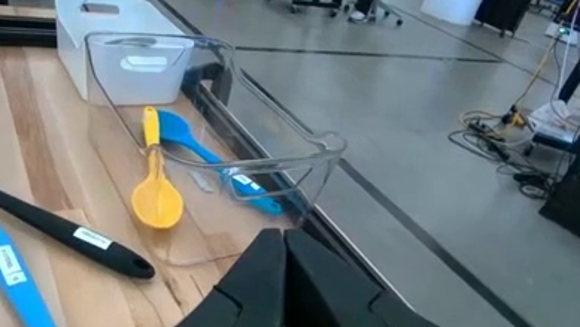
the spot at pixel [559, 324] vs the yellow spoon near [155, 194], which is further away spot at pixel [559, 324]
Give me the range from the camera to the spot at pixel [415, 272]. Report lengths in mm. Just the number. 1970
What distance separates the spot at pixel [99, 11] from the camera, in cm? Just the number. 66.9
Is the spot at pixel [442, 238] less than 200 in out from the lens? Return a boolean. true
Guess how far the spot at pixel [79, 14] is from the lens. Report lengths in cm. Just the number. 62.8
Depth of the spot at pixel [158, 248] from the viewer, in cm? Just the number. 39.7
